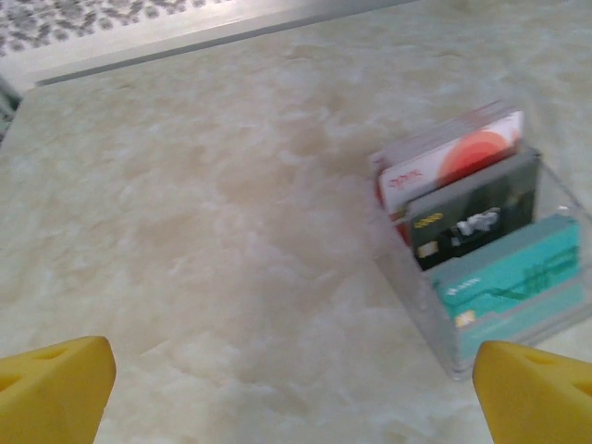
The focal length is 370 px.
**The cards at [462, 214] — depth?**
It's roughly 8.2 inches from the lens.

**The surface at [340, 273] is how far from the cards at [462, 214]?**
Somewhere around 3.6 inches.

**Which has the larger distance to the camera, the surface at [559, 402] or the surface at [30, 154]?**
It's the surface at [30, 154].

**farther from camera: the surface at [124, 33] than the surface at [528, 93]?**
yes

